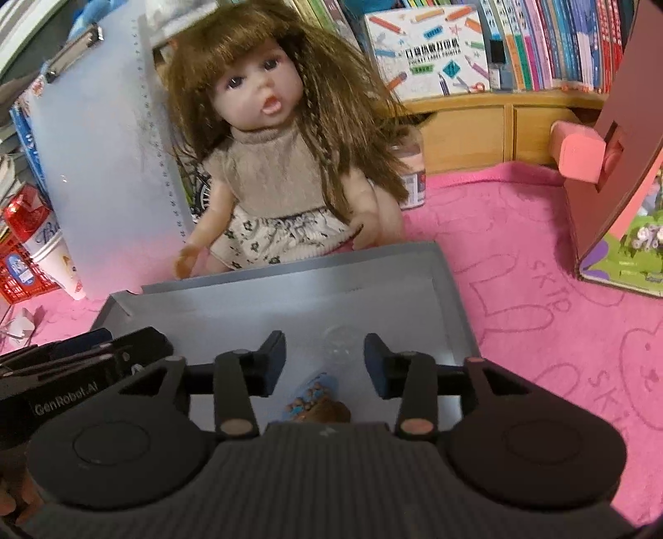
Input: The tray near column 446, row 282 nearer to the lens than the point at column 272, row 177? Reply YES or NO.
Output: YES.
Input: Which of the point at column 344, row 346 or the point at column 441, row 81 is the shorter distance from the camera?
Output: The point at column 344, row 346.
Input: Find the distance between the point at column 227, row 131 and the camera.
Output: ~22.5 centimeters.
